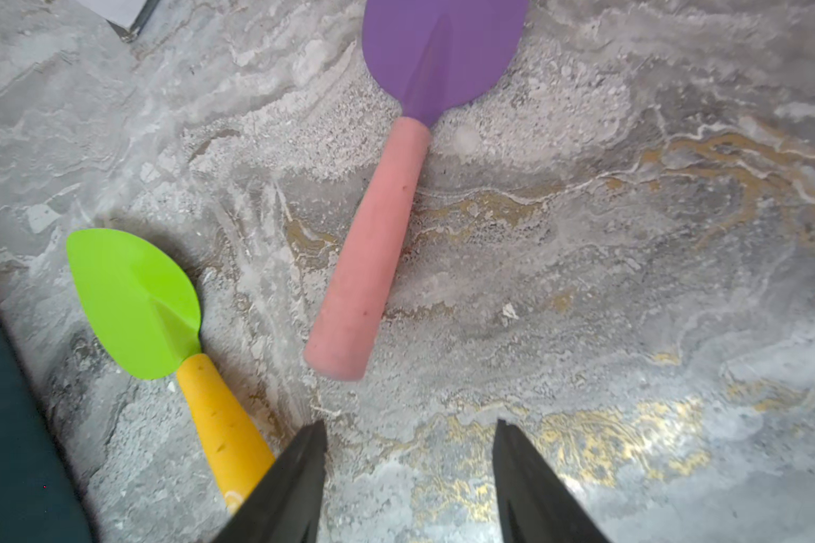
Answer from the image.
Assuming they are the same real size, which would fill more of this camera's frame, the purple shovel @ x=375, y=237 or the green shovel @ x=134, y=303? The purple shovel.
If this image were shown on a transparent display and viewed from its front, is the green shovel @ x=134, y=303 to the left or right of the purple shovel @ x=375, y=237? Left.
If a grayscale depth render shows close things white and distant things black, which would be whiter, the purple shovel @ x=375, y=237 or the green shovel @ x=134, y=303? The purple shovel.
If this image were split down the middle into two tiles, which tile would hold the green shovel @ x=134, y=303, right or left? Left.
